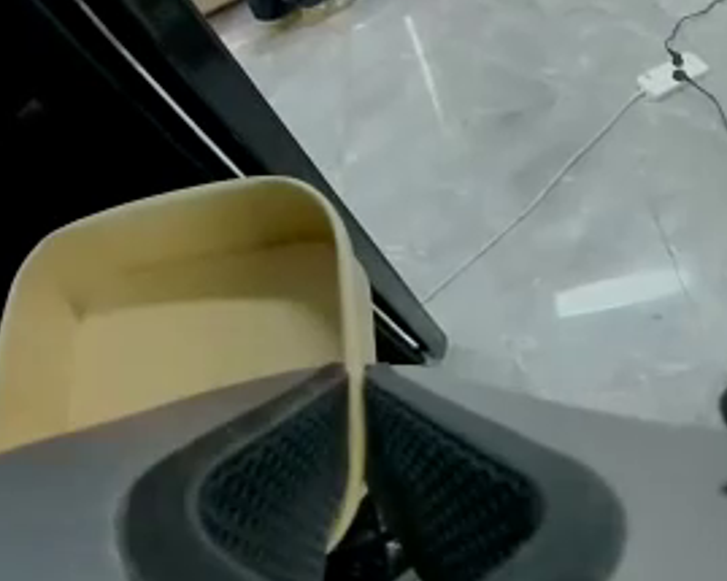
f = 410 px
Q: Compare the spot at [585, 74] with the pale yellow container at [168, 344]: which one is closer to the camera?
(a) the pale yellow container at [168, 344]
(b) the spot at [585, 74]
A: (a)
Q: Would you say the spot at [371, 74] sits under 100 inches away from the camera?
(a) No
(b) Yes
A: (b)
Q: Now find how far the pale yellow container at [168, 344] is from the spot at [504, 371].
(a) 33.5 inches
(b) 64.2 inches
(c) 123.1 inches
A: (a)
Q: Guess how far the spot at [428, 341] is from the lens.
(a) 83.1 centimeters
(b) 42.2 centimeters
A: (a)
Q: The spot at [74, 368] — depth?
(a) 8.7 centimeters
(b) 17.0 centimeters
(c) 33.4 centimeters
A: (b)
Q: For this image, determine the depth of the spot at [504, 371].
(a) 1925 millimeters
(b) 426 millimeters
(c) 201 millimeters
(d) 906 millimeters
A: (d)
